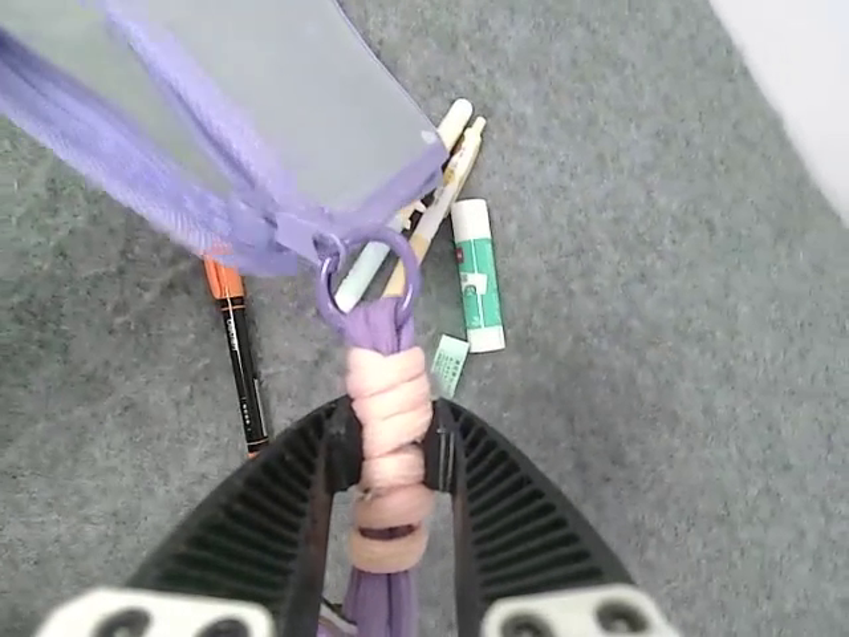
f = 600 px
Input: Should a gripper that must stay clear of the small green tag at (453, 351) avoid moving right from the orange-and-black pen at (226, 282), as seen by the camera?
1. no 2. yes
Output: 2
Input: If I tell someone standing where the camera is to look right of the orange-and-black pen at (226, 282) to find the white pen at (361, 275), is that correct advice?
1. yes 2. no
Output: 1
